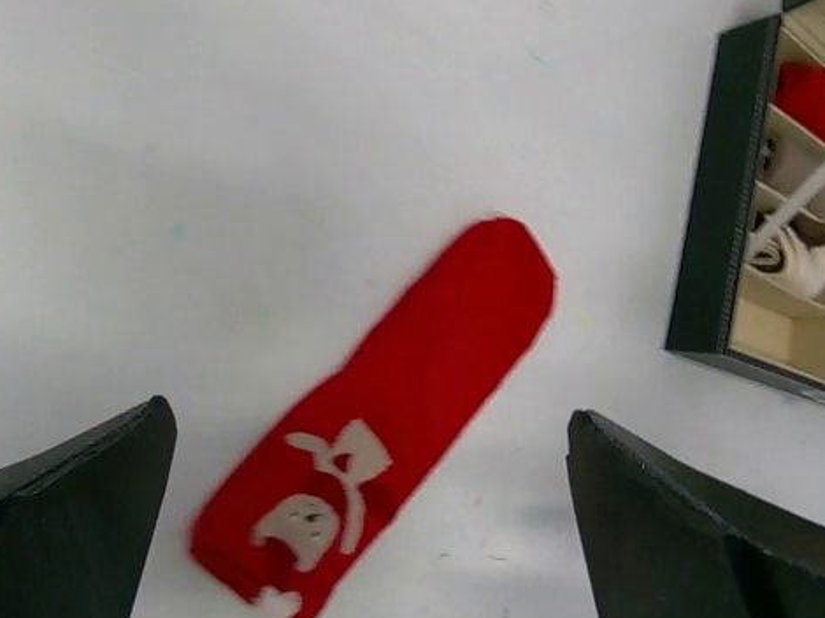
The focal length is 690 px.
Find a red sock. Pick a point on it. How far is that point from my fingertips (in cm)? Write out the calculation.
Where the fingertips would meet: pixel (368, 421), depth: about 14.9 cm
Red sock: pixel (334, 471), depth: about 35.4 cm
Forward = object depth - fingertip depth = 35.4 - 14.9 = 20.5 cm
Right of the fingertips: about -2.6 cm
Down from the fingertips: about 5.0 cm
Straight-line distance = sqrt(forward^2 + right^2 + down^2) = sqrt(20.5^2 + (-2.6)^2 + 5.0^2) = 21.3 cm
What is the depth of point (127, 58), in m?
0.293
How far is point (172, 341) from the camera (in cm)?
30.9
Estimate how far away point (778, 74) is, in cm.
51.8
